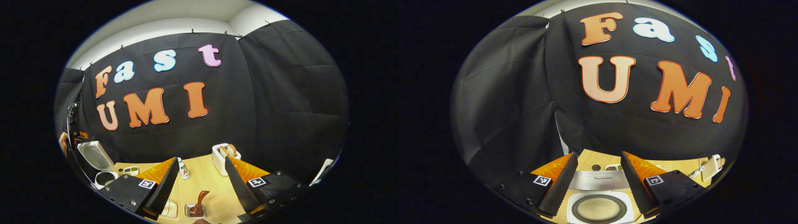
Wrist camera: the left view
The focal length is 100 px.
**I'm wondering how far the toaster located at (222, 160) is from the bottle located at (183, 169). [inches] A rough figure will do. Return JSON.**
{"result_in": 9}

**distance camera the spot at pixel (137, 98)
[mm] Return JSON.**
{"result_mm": 687}

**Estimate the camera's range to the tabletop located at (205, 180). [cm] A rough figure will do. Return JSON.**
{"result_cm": 47}

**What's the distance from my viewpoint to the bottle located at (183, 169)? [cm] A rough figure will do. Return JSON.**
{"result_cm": 48}

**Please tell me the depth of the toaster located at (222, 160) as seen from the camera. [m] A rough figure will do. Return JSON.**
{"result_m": 0.45}

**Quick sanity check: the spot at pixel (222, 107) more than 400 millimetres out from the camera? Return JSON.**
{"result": true}

